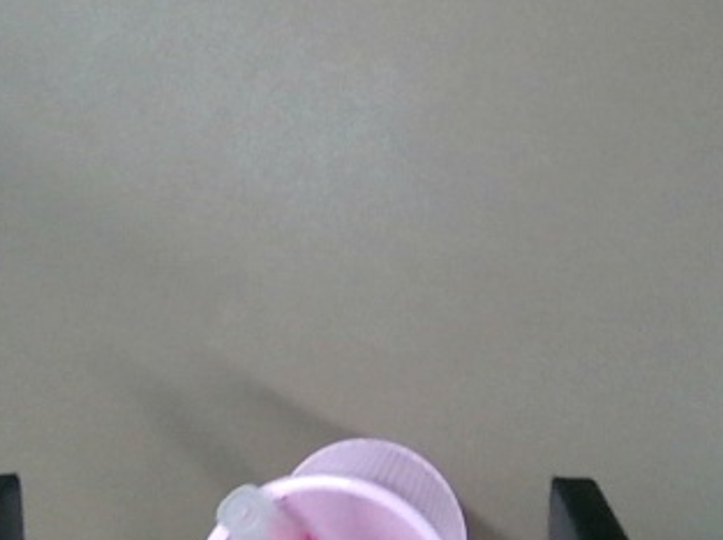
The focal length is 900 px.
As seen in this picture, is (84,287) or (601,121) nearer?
(601,121)

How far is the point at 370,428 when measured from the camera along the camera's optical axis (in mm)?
380

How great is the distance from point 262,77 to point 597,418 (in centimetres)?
20.3

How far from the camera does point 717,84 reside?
0.368 metres

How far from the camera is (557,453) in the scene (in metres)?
0.371

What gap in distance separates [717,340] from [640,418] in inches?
1.73

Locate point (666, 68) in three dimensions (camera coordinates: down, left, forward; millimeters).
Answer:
(-85, -128, 371)

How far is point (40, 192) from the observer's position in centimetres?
40.4

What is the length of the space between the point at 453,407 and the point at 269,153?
13.4 centimetres

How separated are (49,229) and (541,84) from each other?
0.228m

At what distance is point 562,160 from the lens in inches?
14.76

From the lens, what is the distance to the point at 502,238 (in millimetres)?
377

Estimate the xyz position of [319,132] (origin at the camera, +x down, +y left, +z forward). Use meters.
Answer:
(-0.060, 0.018, 0.388)

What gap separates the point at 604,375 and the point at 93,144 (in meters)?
0.244

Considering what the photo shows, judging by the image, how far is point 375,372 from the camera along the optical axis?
1.252 ft

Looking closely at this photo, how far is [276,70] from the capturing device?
15.44 inches

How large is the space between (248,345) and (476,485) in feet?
0.366

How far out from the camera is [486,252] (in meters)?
0.378

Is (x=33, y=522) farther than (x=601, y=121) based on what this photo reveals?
Yes

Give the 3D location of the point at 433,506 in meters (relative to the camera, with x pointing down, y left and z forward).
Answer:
(0.087, -0.026, 0.341)
